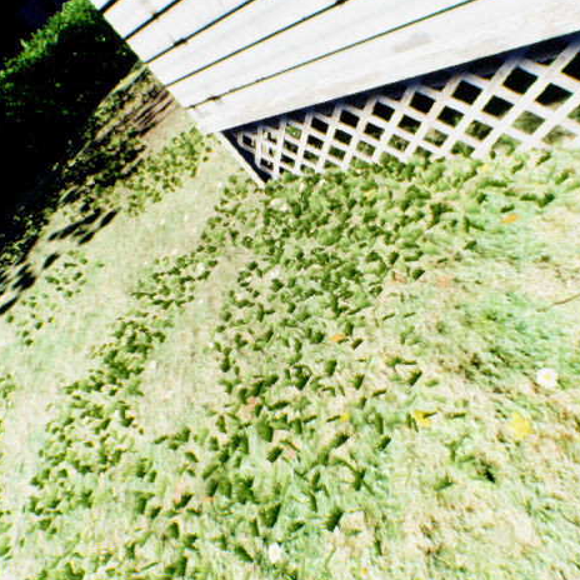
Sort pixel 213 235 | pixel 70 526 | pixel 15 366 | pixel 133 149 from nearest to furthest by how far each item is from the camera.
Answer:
pixel 70 526, pixel 213 235, pixel 15 366, pixel 133 149

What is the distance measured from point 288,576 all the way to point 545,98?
347 cm

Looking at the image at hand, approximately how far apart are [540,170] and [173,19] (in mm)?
2774

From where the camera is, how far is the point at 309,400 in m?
2.39

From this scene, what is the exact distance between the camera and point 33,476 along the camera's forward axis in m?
3.89

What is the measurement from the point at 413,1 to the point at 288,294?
197 centimetres

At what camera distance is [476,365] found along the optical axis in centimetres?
204

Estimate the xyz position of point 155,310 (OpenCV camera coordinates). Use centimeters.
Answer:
(-139, 21, 416)

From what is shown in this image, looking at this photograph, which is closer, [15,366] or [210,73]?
[210,73]

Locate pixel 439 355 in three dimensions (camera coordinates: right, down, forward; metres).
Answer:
(0.81, 0.36, 2.17)

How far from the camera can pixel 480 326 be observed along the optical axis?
2.15m

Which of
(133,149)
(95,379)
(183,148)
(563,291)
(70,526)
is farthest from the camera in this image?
(133,149)

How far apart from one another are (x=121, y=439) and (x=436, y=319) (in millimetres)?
2591

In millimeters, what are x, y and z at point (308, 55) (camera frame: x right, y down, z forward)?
(122, -1582, 2666)

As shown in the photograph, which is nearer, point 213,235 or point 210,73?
point 210,73

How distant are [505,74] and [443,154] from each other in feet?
2.47

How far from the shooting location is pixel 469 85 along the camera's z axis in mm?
3446

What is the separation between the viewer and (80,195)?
8.07m

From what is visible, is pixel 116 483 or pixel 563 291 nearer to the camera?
pixel 563 291

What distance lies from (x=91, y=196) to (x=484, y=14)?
7450mm

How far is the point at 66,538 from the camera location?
3148 millimetres

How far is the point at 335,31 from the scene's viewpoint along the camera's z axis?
7.97ft

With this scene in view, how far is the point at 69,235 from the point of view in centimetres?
719
